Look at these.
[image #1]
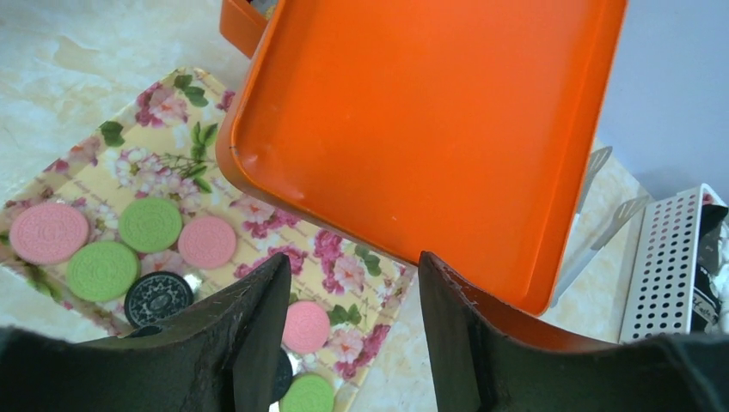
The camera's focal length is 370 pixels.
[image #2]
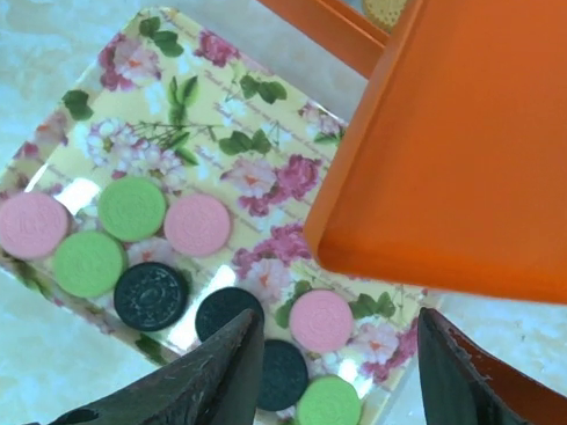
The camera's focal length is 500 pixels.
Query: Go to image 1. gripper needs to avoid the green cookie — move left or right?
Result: right
